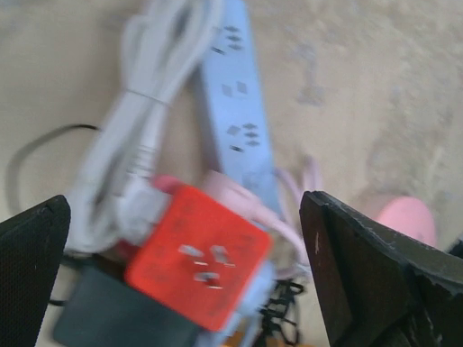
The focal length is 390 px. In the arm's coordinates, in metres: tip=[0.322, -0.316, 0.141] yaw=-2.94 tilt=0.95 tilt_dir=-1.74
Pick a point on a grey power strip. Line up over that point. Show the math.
Grey power strip: pixel (228, 83)
Spot straight below the gripper: (133, 179)
Error right in the picture ≈ 0.073 m
Error up in the picture ≈ 0.062 m
Picture right, in the arm's axes = (cos(yaw), sin(yaw)) = (cos(-2.94), sin(-2.94)) = (-0.980, -0.200)
Picture up, in the arm's axes = (-sin(yaw), cos(yaw)) = (0.200, -0.980)
Move = error right · picture right + error up · picture up = 0.073 · (-0.980, -0.200) + 0.062 · (0.200, -0.980) = (-0.059, -0.075) m
Goal = tip + move = (0.322, -0.316) + (-0.059, -0.075) = (0.263, -0.391) m
Distance to move = √((-0.059)² + (-0.075)²) = 0.095 m
Already lined up (within 0.02 m)? 0.095 ≥ 0.02, so no
